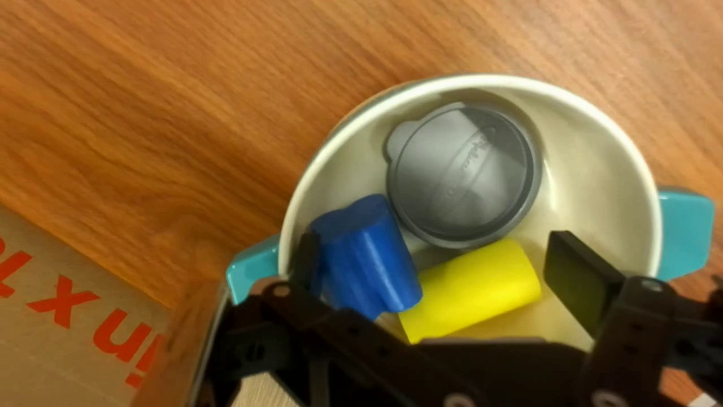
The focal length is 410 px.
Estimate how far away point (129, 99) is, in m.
0.18
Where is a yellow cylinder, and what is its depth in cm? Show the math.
Location: (483, 284)
Edges: (399, 315), (531, 265)
Apparent size = sqrt((531 - 399)**2 + (315 - 265)**2) = 141 px
Real size ~ 5.8 cm
Distance from the camera = focal length * real size / apparent size = 410 * 5.8 / 141 = 16.9 cm
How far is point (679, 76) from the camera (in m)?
0.18
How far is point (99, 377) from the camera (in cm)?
19.5
